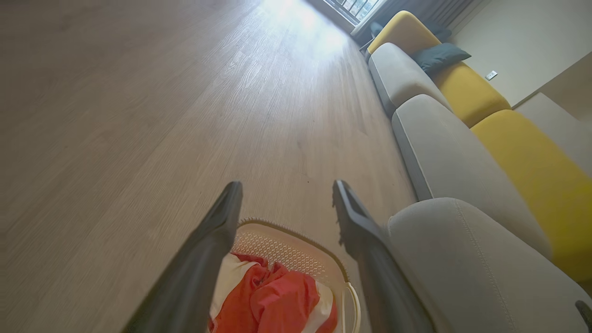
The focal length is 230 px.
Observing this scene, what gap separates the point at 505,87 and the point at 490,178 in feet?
5.528

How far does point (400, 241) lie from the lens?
0.688 metres

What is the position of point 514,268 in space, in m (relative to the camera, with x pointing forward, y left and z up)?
(0.501, -0.509, -0.251)

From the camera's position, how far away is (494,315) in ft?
1.421

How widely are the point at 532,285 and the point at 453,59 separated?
7.838ft

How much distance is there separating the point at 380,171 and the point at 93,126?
46.74 inches

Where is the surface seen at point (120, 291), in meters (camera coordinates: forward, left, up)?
(0.395, 0.313, -0.237)

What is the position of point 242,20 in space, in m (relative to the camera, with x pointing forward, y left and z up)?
(1.448, 0.338, 0.902)

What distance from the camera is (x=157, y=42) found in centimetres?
86.2

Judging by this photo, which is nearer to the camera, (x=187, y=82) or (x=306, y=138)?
(x=187, y=82)

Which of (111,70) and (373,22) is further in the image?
(373,22)

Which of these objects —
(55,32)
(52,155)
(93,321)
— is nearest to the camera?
(93,321)

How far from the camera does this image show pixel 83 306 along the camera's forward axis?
0.356 meters

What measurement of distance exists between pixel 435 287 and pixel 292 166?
1.811 feet

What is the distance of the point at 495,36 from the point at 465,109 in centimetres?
134.2

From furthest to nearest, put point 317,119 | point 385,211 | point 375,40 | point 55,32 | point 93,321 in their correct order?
1. point 375,40
2. point 317,119
3. point 385,211
4. point 55,32
5. point 93,321

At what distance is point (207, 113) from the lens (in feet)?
2.571

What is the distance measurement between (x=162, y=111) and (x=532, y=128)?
2.082 m

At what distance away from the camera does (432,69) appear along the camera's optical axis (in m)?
2.278

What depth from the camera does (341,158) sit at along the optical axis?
1.090 meters

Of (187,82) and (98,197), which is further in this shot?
(187,82)

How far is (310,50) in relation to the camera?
1.846m

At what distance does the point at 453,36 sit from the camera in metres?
2.964
